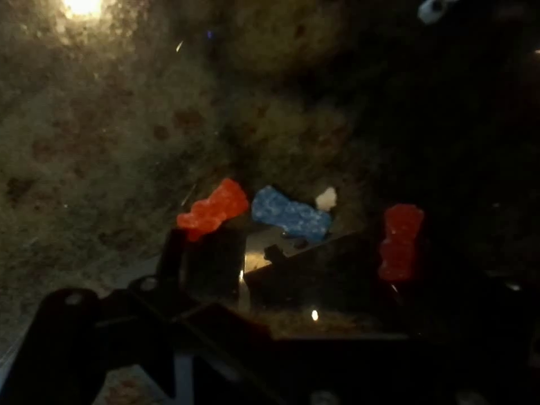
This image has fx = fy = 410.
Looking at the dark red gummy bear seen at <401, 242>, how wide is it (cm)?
1.3 centimetres

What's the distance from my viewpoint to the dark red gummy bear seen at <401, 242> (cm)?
15.3 centimetres

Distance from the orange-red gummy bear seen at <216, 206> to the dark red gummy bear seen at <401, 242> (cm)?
7.0 centimetres

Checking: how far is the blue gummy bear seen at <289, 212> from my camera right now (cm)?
15.6 centimetres

